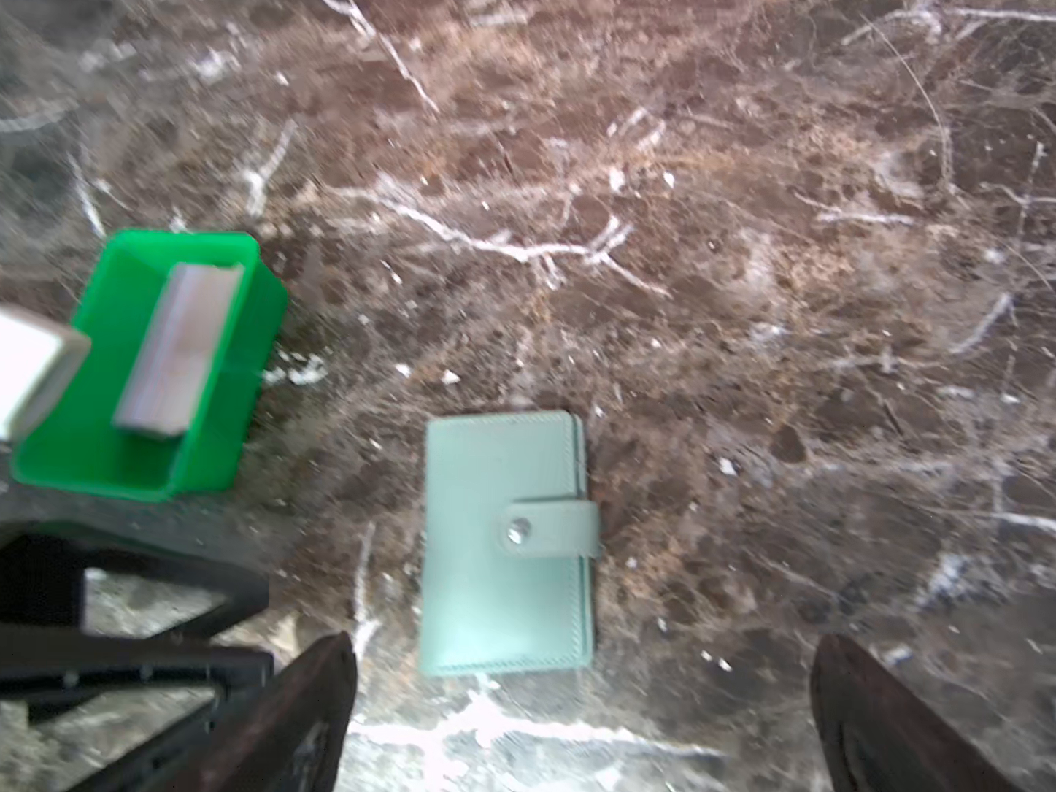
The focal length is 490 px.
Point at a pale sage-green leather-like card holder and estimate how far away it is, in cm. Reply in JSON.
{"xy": [509, 513], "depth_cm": 22.8}
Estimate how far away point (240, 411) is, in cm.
26.5
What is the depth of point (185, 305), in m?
0.258
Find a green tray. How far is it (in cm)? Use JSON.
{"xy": [81, 455], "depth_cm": 25.9}
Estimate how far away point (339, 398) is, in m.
0.272
